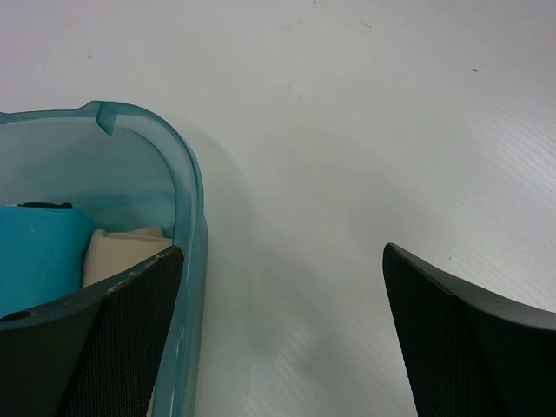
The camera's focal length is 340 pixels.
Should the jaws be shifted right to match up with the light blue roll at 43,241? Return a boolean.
false
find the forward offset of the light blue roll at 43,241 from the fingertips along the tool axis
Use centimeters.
3.3 cm
